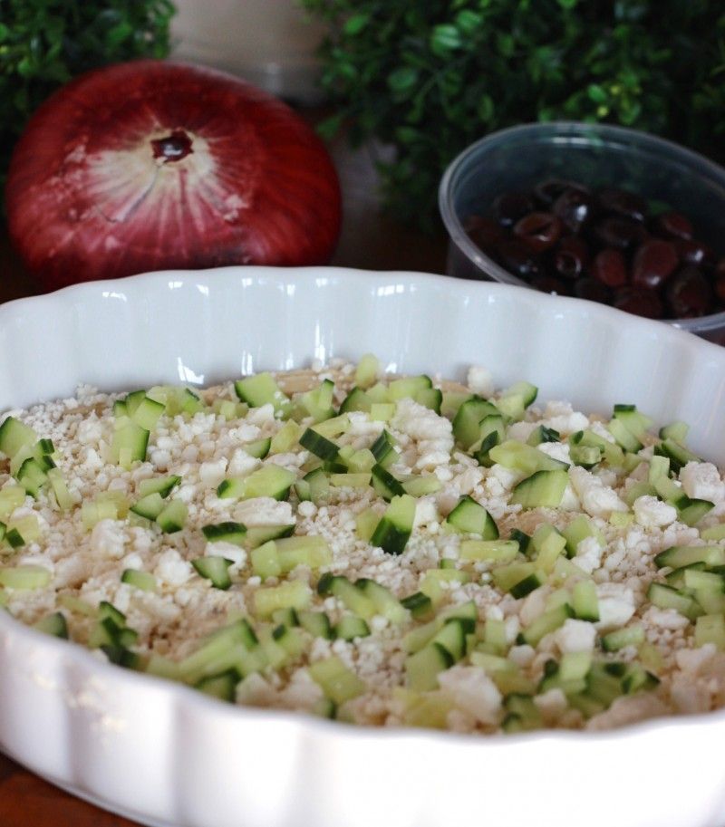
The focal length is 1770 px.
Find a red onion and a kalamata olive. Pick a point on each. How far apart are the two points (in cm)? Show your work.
Red onion: pixel (167, 177), depth ≈ 53.5 cm
Kalamata olive: pixel (653, 264), depth ≈ 54.7 cm
Offset in the image plane ≈ 15.1 cm
Depth offset = 54.7 - 53.5 = 1.2 cm
Total distance = √(offset in the image plane² + depth offset²) = √(15.1² + 1.2²) = 15.1 cm
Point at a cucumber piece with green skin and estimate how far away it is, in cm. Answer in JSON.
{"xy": [258, 484], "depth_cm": 45.8}
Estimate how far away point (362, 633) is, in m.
0.421
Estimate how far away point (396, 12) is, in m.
0.603
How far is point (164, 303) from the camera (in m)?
0.507
